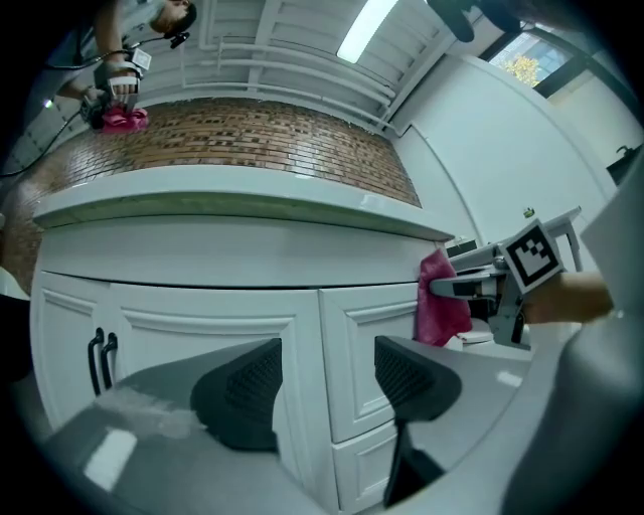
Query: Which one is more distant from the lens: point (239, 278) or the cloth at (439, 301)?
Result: the cloth at (439, 301)
